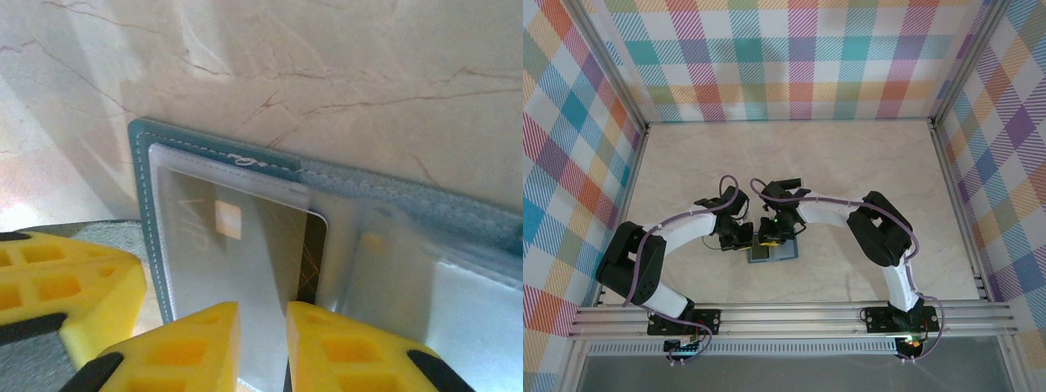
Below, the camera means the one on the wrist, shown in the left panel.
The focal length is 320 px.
Is the silvery VIP credit card at column 253, row 245 more remote from the camera than pixel column 510, row 331?
yes
Can you tell if pixel column 358, row 313 is more than 10 cm away from the camera?
no
How far from the camera would you say the flat teal leather card holder at column 214, row 155 is?
~8.7 cm
I want to know how far pixel column 32, row 123 is from the camera.
~13.6 cm
